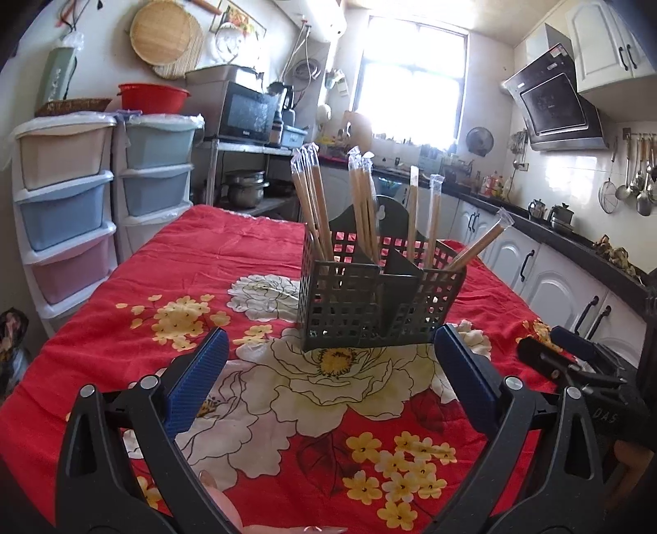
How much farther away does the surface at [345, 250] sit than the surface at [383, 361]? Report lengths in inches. 1.9 inches
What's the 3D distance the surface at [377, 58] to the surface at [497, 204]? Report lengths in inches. 81.4 inches
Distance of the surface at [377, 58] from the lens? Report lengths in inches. 80.9 inches
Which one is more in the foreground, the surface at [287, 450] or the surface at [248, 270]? the surface at [287, 450]
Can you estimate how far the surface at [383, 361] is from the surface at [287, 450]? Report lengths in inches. 5.5 inches
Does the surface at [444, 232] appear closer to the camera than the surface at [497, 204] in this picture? no
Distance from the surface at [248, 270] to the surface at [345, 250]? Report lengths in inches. 6.8 inches
